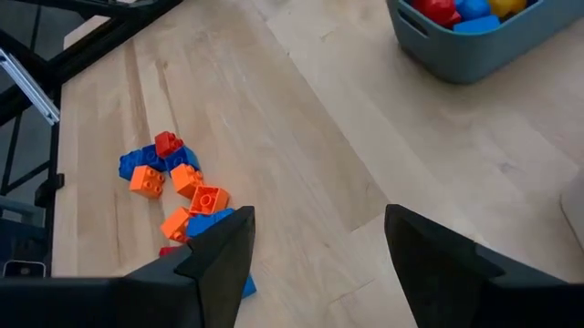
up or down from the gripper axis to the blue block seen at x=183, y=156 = Down.
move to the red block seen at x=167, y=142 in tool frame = Left: 17.0 cm, then down: 4.7 cm, then forward: 26.2 cm.
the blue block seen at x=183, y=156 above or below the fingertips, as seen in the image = Above.
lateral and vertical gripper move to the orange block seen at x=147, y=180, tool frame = Left: 18.9 cm, then down: 8.7 cm.
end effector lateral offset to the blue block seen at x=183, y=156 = Left: 14.5 cm.
